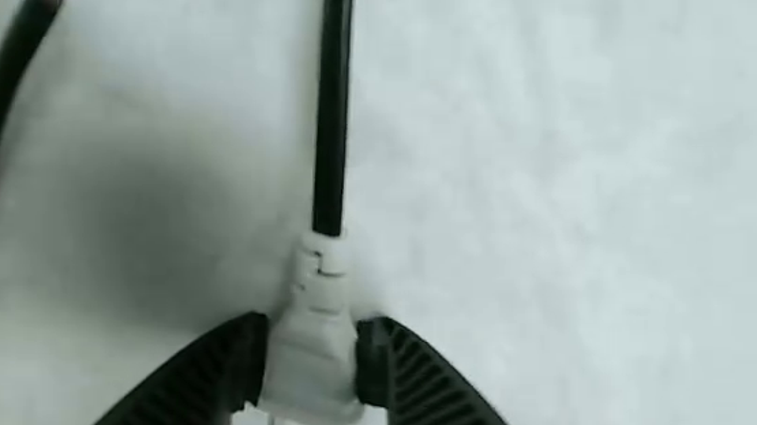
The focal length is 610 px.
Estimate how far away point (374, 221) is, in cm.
10.4
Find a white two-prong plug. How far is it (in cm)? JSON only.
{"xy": [317, 286], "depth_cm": 11.0}
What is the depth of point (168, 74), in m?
0.090
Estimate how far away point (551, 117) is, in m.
0.092
